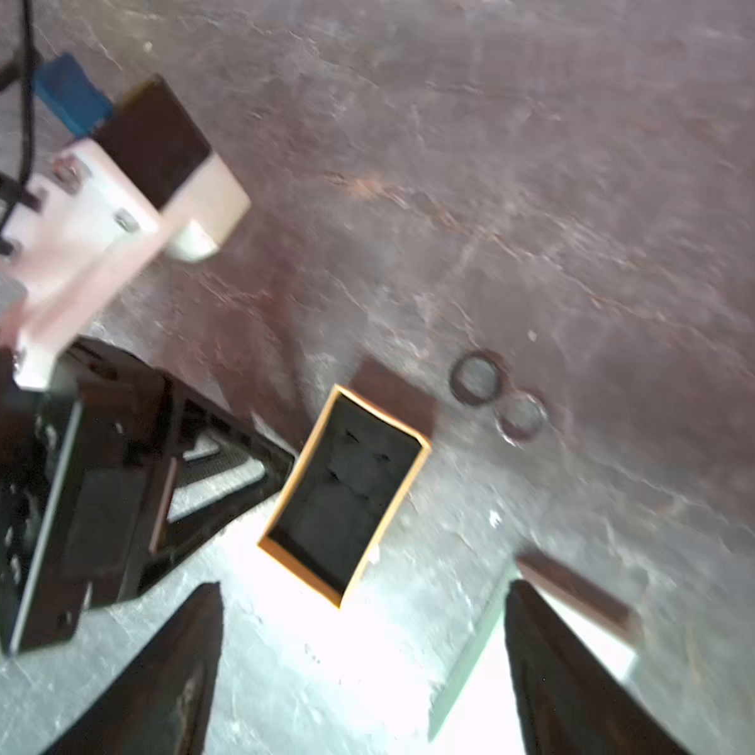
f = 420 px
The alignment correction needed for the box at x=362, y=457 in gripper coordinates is 0.002 m to the right and 0.035 m down.
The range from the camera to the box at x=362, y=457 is 0.198 m.
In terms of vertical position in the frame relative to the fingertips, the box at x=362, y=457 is further up.
